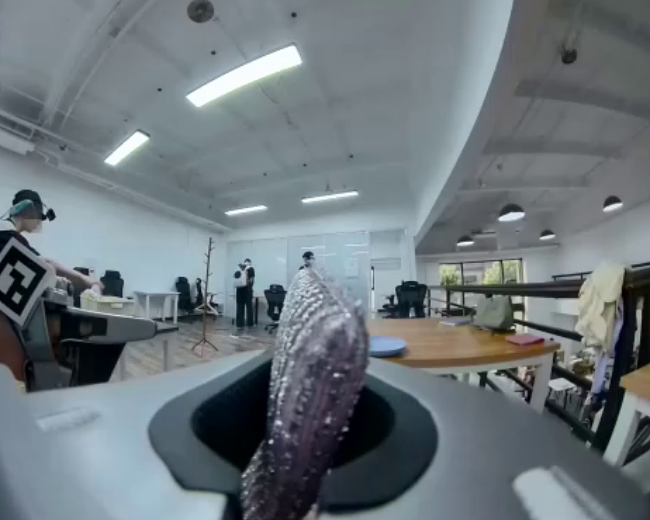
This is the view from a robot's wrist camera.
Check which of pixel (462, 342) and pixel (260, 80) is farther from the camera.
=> pixel (260, 80)
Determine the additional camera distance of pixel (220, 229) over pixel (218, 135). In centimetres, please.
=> approximately 287 cm
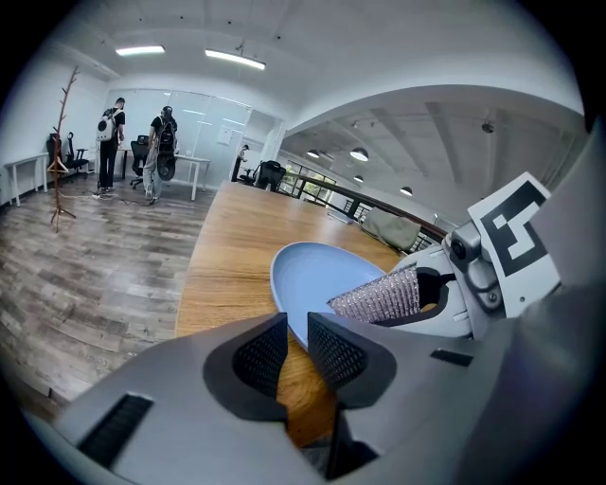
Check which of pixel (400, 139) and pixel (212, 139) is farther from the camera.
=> pixel (400, 139)
